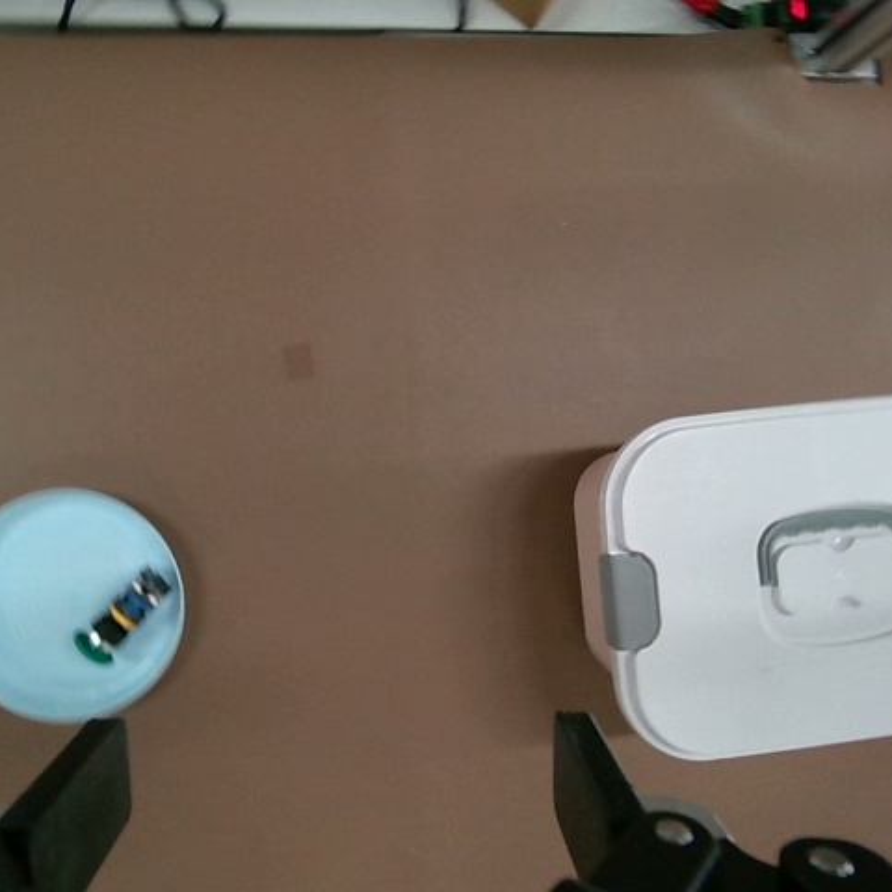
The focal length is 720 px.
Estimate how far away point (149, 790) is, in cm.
59.9
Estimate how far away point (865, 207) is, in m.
0.664
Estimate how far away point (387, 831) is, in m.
0.619
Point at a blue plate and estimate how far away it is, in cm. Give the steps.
Position in the image: (4, 625)
Opposite edges: (65, 489), (65, 723)
Apparent span = 723 - 489 = 234 px
True span: about 18.8 cm
Distance = focal length * true span / apparent span = 720 * 18.8 / 234 = 57.8 cm
